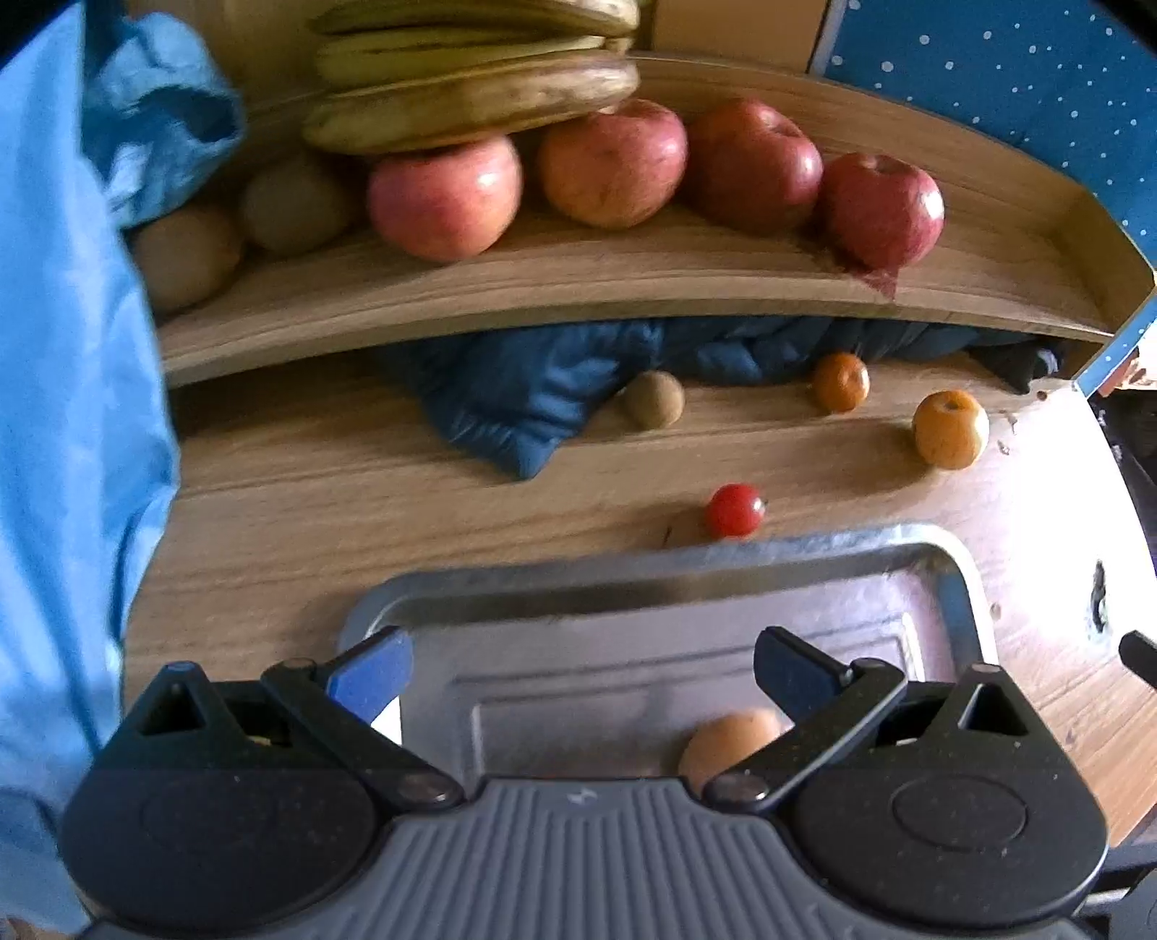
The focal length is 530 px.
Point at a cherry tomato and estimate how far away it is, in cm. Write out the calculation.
Location: (735, 510)
Edges: (703, 511), (765, 511)
Size in the image = 765 - 703 = 62 px
True size ≈ 2.7 cm
Depth = focal length · true size / size in the image = 530 · 2.7 / 62 = 23.1 cm
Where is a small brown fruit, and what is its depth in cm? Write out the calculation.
Location: (655, 398)
Edges: (630, 423), (675, 378)
Size in the image = √((675 - 630)² + (423 - 378)²) = 64 px
True size ≈ 3.0 cm
Depth = focal length · true size / size in the image = 530 · 3.0 / 64 = 24.8 cm
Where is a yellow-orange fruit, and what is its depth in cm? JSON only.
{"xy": [949, 429], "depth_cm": 23.1}
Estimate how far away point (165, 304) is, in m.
0.18
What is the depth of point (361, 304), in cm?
19.6
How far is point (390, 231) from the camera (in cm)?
17.7
